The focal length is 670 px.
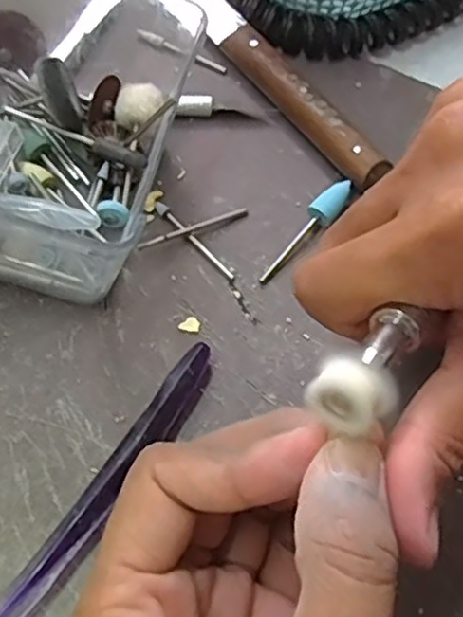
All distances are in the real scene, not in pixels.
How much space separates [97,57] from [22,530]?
0.615 ft

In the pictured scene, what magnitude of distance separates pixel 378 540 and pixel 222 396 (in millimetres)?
94

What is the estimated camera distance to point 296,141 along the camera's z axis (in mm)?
264

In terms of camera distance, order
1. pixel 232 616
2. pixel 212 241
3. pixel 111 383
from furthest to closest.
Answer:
pixel 212 241, pixel 111 383, pixel 232 616

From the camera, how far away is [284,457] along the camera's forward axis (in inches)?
5.87

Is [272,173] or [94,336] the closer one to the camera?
[94,336]

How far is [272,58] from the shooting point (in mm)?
264

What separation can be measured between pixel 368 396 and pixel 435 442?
0.03 m

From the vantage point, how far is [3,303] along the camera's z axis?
0.23 meters

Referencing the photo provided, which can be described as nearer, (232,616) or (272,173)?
(232,616)

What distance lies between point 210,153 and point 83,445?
0.12 metres

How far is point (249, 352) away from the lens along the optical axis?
8.93 inches

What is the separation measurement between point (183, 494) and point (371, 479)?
0.04m

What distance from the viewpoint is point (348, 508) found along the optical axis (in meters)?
0.14

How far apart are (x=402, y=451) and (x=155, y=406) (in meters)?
0.08

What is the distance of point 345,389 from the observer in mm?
144

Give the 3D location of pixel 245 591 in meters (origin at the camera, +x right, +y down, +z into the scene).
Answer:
(0.003, 0.073, 0.173)

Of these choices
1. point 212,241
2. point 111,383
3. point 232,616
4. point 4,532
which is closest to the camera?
point 232,616

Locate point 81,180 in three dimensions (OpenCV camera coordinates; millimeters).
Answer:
(-56, -47, 243)

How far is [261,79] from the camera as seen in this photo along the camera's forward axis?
26.6cm

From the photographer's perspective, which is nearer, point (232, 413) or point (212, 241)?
point (232, 413)

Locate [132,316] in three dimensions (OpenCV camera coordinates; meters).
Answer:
(-0.035, 0.003, 0.231)

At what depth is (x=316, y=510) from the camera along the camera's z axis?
139mm
